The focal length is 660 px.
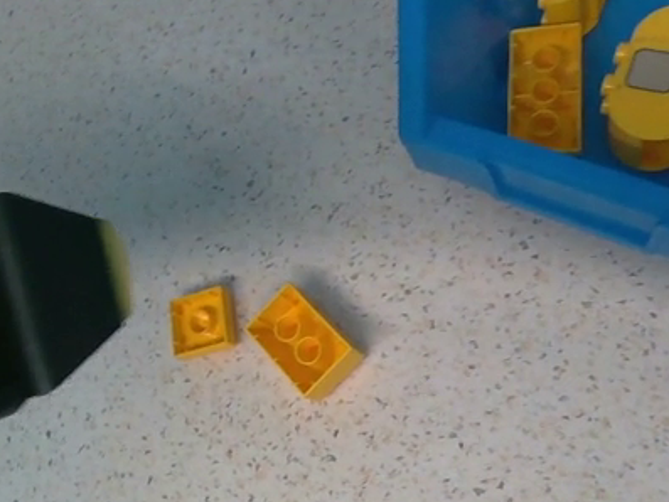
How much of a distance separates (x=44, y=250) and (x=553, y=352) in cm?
20.5

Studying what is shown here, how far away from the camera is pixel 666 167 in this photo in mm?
284

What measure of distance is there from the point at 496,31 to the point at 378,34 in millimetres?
94

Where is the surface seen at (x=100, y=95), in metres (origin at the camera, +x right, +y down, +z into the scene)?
(-0.148, -0.098, 0.437)

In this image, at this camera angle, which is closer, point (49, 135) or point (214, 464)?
point (214, 464)

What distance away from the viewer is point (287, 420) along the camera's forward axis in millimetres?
318

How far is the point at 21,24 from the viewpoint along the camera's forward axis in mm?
489

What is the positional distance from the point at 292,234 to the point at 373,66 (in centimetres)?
10.3

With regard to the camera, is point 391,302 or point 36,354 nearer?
point 36,354

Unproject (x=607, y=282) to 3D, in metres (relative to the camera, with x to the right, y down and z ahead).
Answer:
(0.121, 0.014, 0.285)

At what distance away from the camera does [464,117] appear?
0.964 ft

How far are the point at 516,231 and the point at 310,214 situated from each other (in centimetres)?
10.7

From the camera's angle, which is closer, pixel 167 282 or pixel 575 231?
pixel 575 231

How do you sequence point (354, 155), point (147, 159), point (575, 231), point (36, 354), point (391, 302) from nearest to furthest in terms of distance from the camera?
point (36, 354)
point (575, 231)
point (391, 302)
point (354, 155)
point (147, 159)

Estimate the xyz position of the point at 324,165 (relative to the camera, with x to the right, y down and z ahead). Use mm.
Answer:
(-5, -45, 358)

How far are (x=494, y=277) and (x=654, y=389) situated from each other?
0.279 feet

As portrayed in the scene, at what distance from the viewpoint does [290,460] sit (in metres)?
0.311

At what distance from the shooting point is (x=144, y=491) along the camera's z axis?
0.334 m

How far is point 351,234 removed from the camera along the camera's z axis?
1.113ft

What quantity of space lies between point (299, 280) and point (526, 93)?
0.142m

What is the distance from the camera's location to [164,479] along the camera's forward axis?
33.2cm

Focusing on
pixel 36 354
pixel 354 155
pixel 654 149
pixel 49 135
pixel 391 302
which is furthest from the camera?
pixel 49 135

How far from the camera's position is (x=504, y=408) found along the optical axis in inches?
11.13
